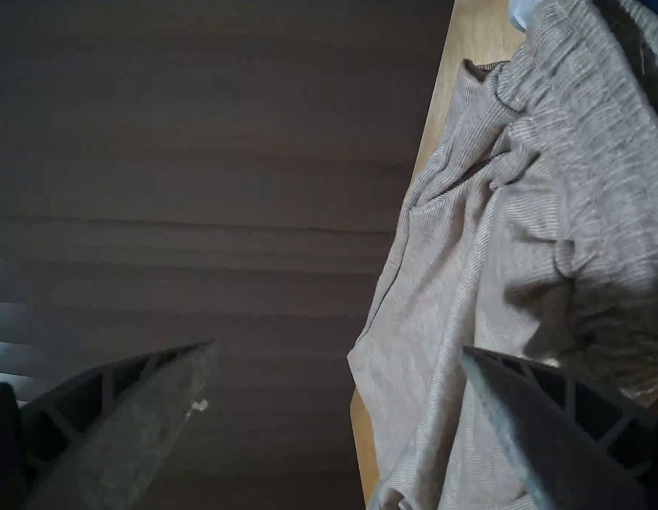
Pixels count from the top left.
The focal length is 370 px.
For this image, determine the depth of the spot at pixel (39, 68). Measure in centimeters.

That's 69.3 cm.

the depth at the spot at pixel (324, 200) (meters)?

It's about 0.969 m away.

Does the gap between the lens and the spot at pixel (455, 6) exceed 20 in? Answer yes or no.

no

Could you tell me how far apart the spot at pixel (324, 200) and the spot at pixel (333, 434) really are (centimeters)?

About 131.1 cm, straight-line.

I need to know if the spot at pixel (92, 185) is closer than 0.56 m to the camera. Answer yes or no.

no

